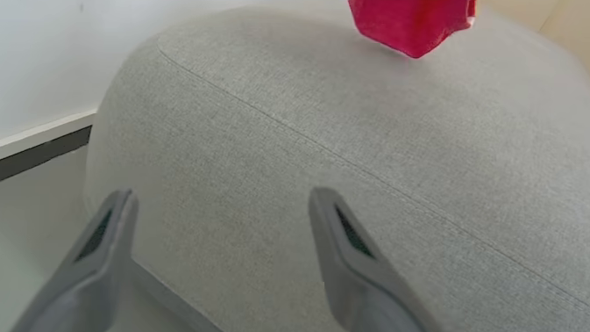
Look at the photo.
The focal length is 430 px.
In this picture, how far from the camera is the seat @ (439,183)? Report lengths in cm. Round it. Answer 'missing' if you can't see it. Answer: 35 centimeters
